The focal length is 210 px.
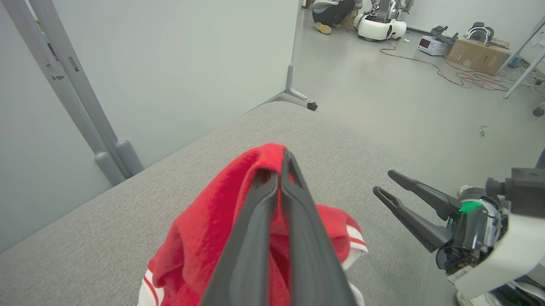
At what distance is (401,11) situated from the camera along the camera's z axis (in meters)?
2.422

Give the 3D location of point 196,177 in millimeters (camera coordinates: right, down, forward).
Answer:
(-135, 55, 372)

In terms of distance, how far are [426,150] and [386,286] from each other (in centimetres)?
100.6

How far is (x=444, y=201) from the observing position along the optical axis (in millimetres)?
225

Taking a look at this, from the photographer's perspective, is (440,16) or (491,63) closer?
(491,63)

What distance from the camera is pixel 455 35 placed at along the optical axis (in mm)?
2050

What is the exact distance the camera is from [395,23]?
2297 mm

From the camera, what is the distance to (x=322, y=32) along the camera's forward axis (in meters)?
2.471

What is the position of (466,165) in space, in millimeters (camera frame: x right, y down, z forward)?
(947, 91, 976)

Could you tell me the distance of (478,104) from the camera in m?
1.443

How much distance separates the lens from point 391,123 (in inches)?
47.28

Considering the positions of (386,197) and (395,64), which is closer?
(386,197)

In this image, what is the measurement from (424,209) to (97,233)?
517 mm

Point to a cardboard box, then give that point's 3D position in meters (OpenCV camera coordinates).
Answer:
(476, 53), at (1.935, -0.884, 1.865)

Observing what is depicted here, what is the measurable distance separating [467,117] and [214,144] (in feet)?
5.390

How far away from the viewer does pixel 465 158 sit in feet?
3.320

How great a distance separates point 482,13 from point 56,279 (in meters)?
3.369

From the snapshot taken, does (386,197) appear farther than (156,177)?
No
